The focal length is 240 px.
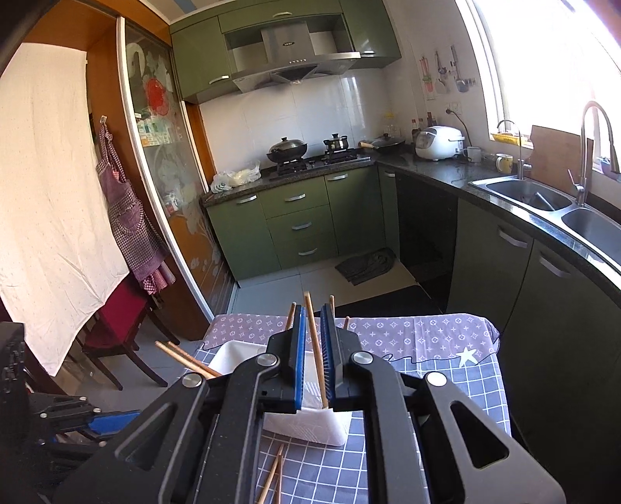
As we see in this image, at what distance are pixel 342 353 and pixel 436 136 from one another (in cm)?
150.0

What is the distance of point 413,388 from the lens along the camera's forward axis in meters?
0.066

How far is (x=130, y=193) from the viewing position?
919mm

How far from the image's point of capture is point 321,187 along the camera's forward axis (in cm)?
163.1

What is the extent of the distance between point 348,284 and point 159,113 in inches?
69.67

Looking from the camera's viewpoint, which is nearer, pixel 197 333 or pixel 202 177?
pixel 197 333

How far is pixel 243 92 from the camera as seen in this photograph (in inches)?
65.92

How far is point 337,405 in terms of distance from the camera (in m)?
0.065

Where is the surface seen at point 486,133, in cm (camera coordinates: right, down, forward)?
(106.1, -73.0, 99.3)

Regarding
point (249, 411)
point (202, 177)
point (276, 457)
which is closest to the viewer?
point (249, 411)

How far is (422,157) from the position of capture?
1.305 meters

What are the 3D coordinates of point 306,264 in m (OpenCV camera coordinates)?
(-0.021, 0.074, 1.952)

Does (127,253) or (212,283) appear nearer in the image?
(127,253)

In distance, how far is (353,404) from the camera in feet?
0.214

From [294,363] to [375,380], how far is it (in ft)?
0.107

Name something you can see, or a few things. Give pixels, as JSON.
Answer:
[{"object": "stainless steel range hood", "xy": [288, 45]}]

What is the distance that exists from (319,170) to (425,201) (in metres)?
0.786

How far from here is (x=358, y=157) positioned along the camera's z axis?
166.7 cm
